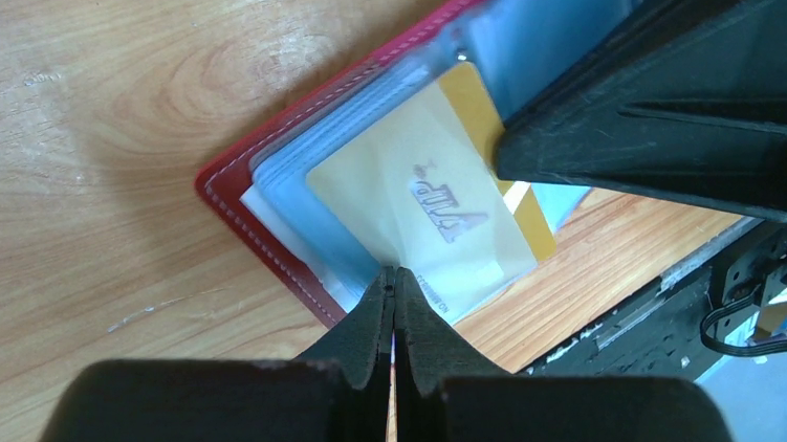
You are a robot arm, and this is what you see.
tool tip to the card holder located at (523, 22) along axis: 5.1 cm
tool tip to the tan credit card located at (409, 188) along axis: 1.3 cm
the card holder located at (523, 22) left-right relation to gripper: right
